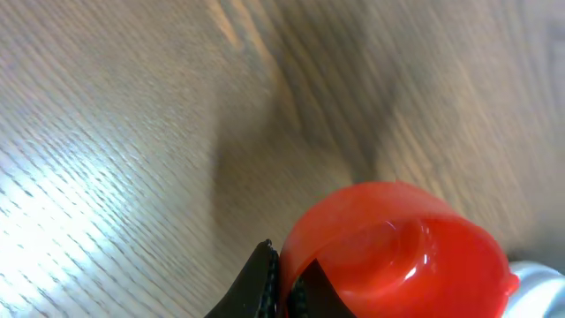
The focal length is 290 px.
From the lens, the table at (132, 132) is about 0.150 m away.
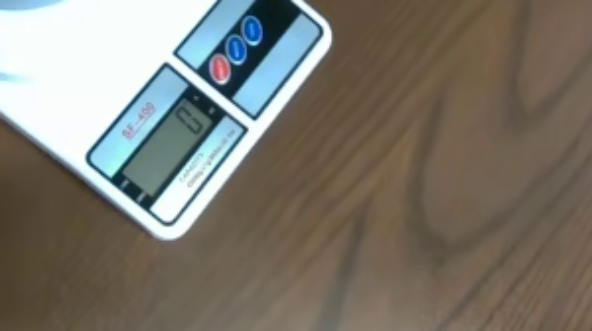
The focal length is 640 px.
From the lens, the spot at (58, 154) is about 0.303 m away.
